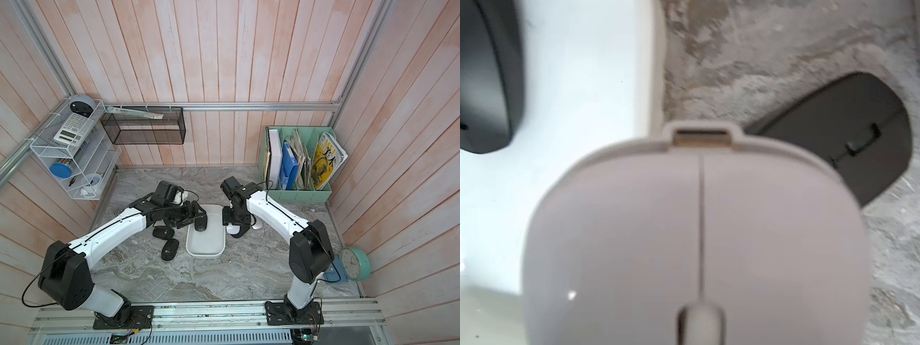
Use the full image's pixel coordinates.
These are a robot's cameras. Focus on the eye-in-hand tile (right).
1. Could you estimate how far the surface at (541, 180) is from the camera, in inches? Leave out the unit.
8
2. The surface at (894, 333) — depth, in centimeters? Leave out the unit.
20
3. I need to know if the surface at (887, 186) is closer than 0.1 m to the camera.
no
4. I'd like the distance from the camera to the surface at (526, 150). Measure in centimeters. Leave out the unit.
21
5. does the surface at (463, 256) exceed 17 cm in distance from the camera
yes
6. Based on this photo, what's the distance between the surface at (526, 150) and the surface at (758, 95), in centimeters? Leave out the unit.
14
